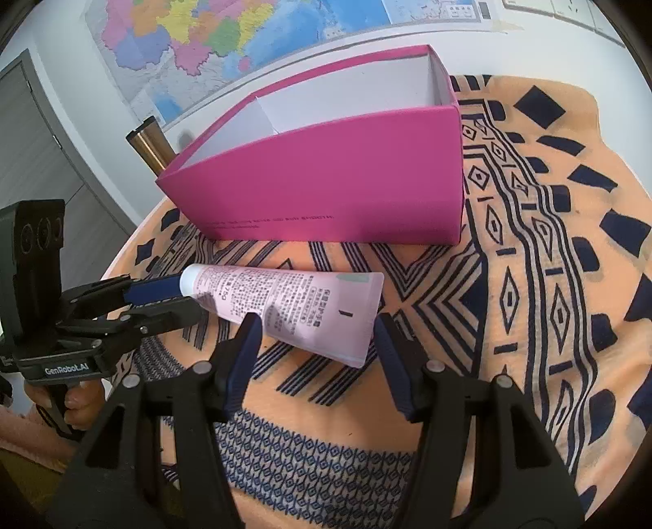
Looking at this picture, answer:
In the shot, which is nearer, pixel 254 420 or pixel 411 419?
pixel 411 419

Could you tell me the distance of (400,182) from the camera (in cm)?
13.9

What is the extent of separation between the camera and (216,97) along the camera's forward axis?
1.438 ft

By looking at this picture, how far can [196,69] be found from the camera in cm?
38.5

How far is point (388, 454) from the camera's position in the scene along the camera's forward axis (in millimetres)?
95

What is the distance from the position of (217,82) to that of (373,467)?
61.2 centimetres

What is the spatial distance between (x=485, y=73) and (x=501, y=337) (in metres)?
0.352

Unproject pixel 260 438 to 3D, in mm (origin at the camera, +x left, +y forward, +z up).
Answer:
(35, 125, -115)

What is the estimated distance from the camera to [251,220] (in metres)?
0.229

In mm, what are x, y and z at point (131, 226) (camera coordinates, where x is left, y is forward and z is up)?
(1104, 1194, 172)

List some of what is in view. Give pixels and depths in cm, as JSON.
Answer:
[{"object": "open magenta box", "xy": [326, 182], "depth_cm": 16.0}, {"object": "gold cylinder", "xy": [150, 147], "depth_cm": 42.4}, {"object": "white cap", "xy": [189, 280], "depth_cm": 16.8}]

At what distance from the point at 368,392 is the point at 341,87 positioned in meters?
0.364

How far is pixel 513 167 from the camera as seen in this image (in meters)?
0.183

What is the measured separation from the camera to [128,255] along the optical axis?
0.399 m

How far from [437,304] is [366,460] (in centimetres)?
10.2

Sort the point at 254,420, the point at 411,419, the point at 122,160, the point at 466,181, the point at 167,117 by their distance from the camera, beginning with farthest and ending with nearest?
the point at 122,160 > the point at 167,117 > the point at 466,181 > the point at 254,420 > the point at 411,419

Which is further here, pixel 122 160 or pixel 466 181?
pixel 122 160

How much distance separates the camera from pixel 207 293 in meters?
0.156
